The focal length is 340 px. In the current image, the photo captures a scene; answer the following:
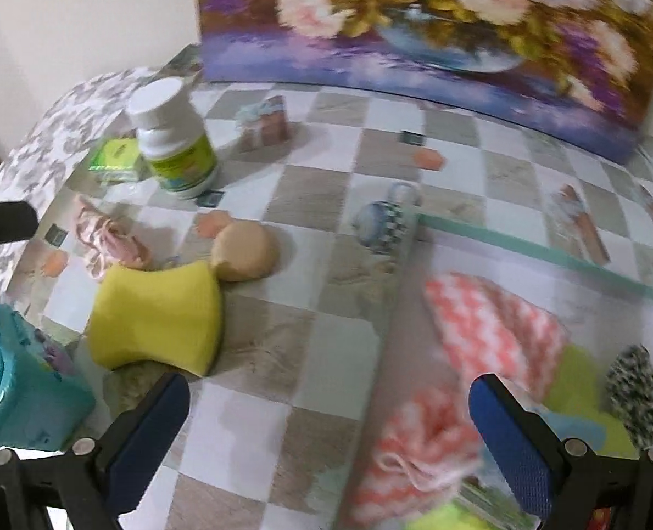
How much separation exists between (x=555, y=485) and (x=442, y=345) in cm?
15.7

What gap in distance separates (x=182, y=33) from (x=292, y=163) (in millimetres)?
356

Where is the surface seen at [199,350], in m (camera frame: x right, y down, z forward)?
(-0.076, 0.051, 0.187)

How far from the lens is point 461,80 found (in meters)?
0.319

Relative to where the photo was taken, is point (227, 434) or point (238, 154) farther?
point (238, 154)

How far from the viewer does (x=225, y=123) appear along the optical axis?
336 mm

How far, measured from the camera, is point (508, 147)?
0.307 meters

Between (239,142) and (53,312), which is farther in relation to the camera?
(239,142)

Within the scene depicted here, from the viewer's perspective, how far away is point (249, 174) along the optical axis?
0.961 feet

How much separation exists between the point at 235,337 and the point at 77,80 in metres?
0.704

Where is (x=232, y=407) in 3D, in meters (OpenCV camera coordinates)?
(-0.060, 0.090, 0.194)

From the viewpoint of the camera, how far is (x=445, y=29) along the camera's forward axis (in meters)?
0.282

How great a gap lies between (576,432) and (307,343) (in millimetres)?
172

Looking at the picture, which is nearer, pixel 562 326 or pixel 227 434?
pixel 227 434

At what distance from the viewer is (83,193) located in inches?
11.26

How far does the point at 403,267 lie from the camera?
0.772ft

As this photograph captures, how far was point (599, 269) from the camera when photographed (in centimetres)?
20.3
